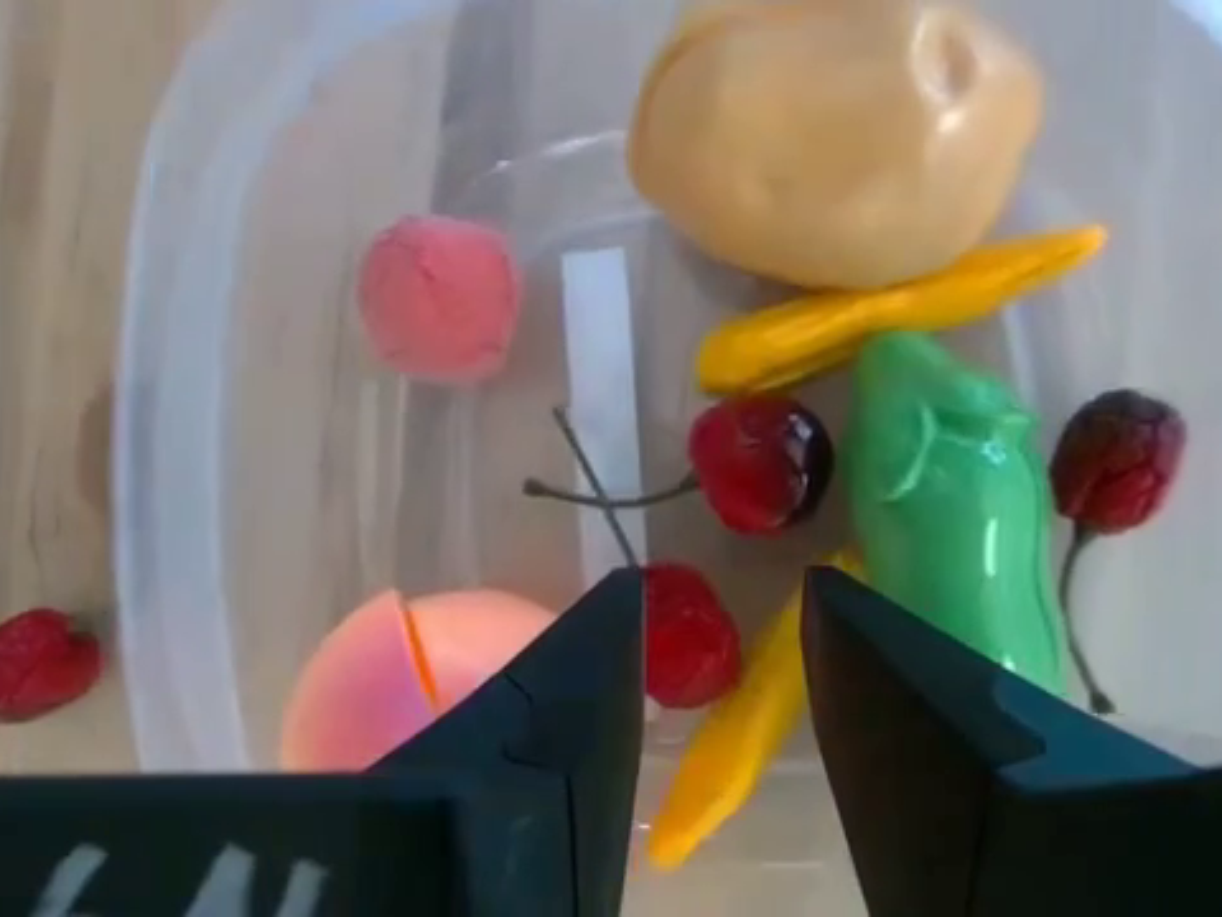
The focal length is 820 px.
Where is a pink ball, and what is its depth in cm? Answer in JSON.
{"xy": [439, 294], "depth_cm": 13.7}
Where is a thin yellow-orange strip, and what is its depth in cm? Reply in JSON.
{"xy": [894, 314], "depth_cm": 13.5}
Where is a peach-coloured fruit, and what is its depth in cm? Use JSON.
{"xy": [406, 673], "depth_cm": 12.7}
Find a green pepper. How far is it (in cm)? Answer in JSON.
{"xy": [950, 520], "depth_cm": 11.7}
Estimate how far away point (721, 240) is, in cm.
13.2
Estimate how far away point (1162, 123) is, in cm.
15.5
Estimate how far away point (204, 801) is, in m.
0.034
